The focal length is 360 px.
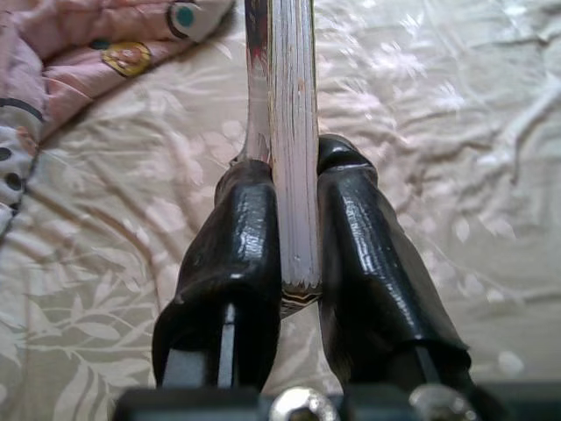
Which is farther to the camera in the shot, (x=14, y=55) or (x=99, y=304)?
(x=14, y=55)

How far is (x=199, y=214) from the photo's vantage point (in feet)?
1.359

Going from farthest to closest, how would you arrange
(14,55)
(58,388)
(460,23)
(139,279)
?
(460,23)
(14,55)
(139,279)
(58,388)

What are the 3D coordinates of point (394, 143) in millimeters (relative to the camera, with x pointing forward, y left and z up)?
(464, -156, 85)

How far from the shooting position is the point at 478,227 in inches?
15.70

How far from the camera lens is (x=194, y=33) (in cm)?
55.4

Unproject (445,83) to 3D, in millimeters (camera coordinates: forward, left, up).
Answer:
(521, -253, 185)

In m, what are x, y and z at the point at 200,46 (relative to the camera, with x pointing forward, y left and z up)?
(0.570, 0.126, 0.263)

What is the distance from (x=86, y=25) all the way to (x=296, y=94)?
57.5 centimetres

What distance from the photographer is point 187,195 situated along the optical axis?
42.8 cm

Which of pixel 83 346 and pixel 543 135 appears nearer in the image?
pixel 83 346

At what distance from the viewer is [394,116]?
1.607 feet

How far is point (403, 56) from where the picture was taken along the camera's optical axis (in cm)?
55.5

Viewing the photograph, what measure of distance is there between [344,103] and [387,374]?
476 mm

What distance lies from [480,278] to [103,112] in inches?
20.57

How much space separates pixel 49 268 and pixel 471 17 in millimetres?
738

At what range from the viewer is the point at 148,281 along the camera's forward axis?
1.221 ft

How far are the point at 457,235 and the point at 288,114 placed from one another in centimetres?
37.8

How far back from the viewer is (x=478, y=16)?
59.9 centimetres

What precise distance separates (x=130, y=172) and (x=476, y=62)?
540 millimetres

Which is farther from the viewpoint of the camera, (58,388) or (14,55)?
(14,55)

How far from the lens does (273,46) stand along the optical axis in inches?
3.28

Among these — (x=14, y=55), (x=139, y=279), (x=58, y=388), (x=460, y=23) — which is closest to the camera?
(x=58, y=388)
